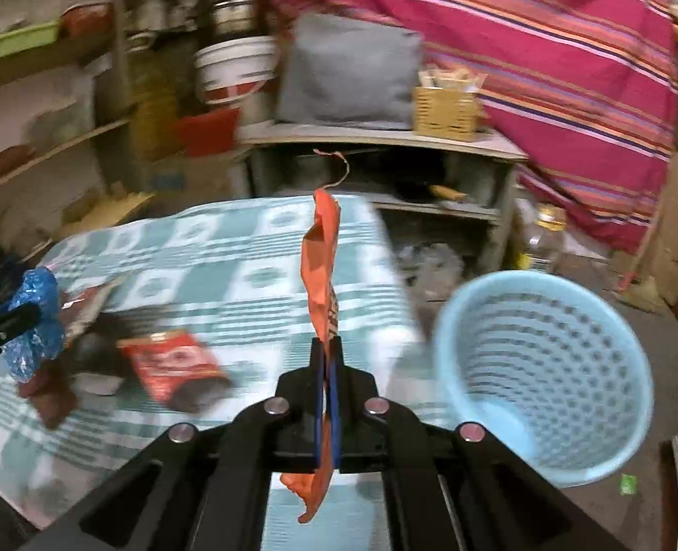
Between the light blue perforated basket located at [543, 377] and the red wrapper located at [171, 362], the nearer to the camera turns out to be the red wrapper.
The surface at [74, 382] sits 23.0 cm from the camera.
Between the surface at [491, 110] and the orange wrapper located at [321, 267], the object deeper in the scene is the surface at [491, 110].
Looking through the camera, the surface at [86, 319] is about 21.1 cm away.
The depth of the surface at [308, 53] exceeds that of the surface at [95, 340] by 49.3 cm.
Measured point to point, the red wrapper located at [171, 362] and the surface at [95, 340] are 8.7 cm apart.
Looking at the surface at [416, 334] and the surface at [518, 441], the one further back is the surface at [518, 441].
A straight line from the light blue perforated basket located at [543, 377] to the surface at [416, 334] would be 24.7 cm long.
